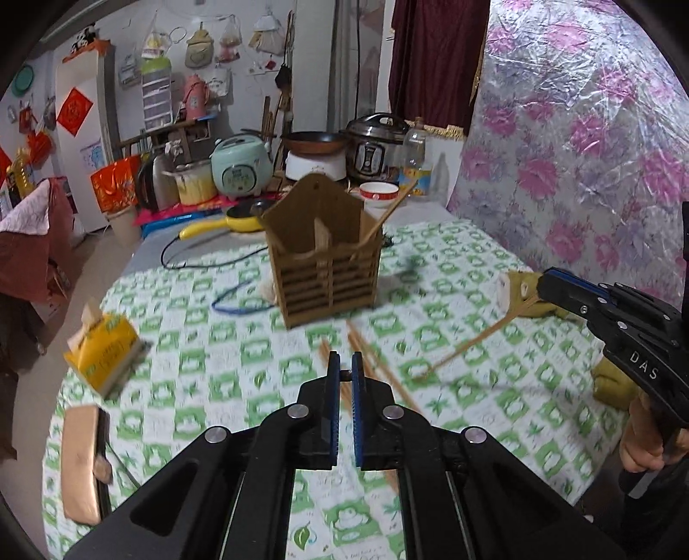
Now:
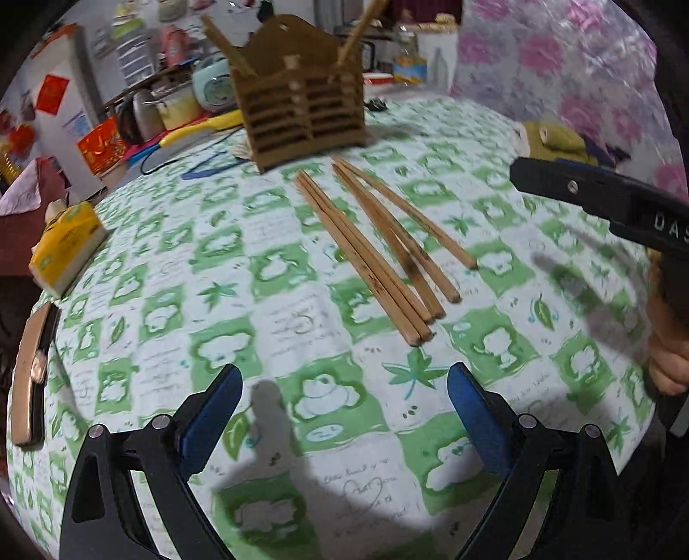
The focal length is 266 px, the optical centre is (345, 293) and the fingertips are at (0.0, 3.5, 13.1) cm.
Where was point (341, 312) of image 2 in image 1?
[358, 474]
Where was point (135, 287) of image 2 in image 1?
[197, 428]
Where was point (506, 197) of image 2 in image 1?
[476, 374]
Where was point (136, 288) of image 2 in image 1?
[197, 429]
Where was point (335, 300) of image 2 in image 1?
[354, 466]
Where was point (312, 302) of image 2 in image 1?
[341, 467]
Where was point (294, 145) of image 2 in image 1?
[317, 310]
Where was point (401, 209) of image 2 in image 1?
[397, 392]
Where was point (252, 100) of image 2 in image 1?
[287, 274]
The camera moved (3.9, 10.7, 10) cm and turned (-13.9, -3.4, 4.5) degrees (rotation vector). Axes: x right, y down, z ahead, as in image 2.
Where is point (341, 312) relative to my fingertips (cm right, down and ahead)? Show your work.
Match in image 1: (358, 474)
Lens distortion: too large to triangulate
Depth ≈ 14.8 cm
Right of the camera = (x - centre x) × depth / focal length = (341 - 345) × 14.8 / 266 = -0.2 cm
Down from the camera = (y - centre y) × depth / focal length = (312 - 293) × 14.8 / 266 = 1.1 cm
From the fingertips = (right, down, depth) - fingertips = (-0.2, 1.1, 14.8) - (0.0, 3.5, 13.1) = (-0.2, -2.4, 1.7) cm
Between the fingers? no
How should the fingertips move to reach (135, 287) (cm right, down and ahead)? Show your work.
Match in image 1: (197, 428)
Lens distortion: too large to triangulate
Depth ≈ 17.5 cm
Right of the camera ≈ -18.0 cm
Down from the camera ≈ -0.5 cm
From the fingertips = (right, down, depth) - fingertips = (-18.0, -0.5, 17.5) - (0.0, 3.5, 13.1) = (-18.0, -4.0, 4.4) cm
Between the fingers? no
